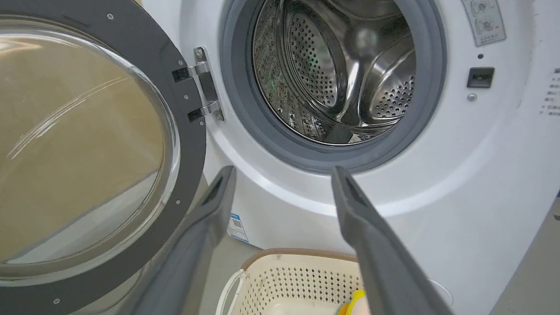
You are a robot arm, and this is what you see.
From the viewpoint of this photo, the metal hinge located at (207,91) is 45.5 cm away.
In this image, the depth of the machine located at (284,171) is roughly 47.7 cm.
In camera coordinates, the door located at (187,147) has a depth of 44.5 cm.
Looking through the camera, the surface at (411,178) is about 35.0 cm away.
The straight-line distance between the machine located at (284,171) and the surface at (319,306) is 31.9 cm.
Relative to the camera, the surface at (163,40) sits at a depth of 37.2 cm.
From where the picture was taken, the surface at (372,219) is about 7.9 cm away.
